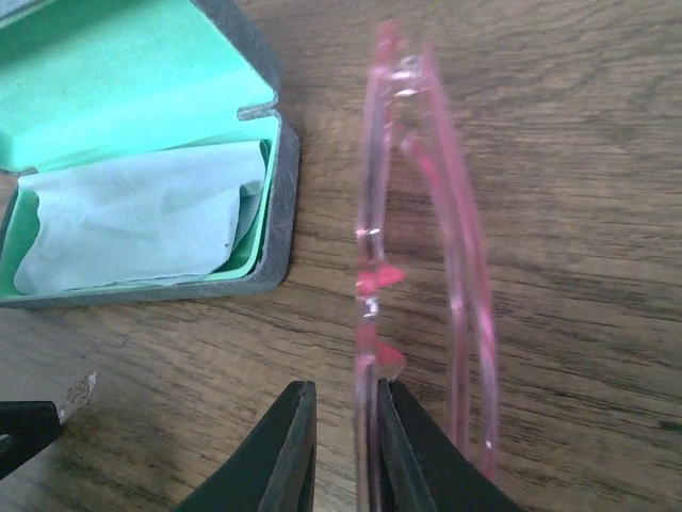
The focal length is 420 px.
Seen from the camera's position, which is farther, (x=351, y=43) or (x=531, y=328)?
(x=351, y=43)

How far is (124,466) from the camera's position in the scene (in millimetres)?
148

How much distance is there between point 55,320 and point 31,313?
2.1 cm

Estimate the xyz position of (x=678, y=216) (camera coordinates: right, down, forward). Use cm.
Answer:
(8.6, -1.0, 10.4)

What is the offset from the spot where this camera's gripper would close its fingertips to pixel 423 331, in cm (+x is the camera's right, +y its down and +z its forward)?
(2.3, -1.3, 2.5)

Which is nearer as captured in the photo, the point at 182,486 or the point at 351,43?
the point at 182,486

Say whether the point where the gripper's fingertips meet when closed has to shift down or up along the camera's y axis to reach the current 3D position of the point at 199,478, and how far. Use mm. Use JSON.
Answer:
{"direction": "down", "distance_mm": 38}

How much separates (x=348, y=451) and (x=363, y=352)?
0.028m

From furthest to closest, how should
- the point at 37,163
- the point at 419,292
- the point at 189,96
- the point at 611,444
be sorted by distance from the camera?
the point at 37,163 → the point at 189,96 → the point at 419,292 → the point at 611,444

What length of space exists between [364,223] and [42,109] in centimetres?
14.1

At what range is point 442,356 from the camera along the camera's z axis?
0.380ft

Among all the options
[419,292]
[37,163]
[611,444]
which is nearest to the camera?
[611,444]

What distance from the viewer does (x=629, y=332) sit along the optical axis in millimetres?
100

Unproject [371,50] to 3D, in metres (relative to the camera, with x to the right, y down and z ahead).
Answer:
(0.013, -0.082, 0.165)

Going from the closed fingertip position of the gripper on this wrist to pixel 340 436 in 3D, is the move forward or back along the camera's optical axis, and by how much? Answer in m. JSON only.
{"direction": "forward", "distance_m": 0.025}

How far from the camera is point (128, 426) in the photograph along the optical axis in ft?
0.502

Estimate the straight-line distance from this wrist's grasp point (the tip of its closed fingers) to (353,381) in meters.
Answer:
0.029

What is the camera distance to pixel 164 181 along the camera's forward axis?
17.8 cm

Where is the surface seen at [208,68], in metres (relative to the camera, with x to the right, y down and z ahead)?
(-0.044, -0.063, 0.139)

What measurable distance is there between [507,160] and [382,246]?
0.047 meters

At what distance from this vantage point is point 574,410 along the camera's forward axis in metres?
0.099

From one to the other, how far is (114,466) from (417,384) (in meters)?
0.116

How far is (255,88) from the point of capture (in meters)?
0.146

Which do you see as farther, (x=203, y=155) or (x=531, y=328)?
(x=203, y=155)

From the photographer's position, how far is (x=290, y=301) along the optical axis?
0.467 feet

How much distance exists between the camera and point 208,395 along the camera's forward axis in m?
0.144
